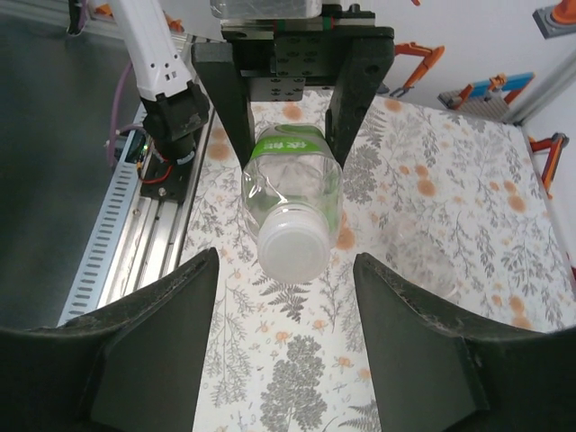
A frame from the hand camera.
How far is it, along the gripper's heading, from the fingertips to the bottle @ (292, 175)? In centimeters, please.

5.8 centimeters

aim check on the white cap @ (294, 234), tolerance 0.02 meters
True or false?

true

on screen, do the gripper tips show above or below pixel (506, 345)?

above

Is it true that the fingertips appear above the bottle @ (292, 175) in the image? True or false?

false

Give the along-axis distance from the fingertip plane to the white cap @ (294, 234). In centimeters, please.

0.8 centimeters

